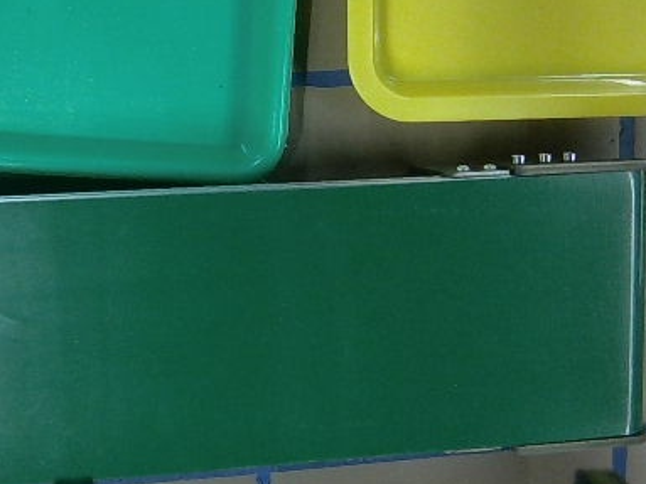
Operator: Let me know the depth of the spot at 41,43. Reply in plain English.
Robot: Roughly 43.2cm from the viewpoint.
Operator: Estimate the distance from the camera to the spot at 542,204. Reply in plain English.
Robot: About 42.5cm.
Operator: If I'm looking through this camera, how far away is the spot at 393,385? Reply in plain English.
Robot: Close to 42.8cm.
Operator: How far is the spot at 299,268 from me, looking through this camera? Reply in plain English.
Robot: It's 41.0cm away.
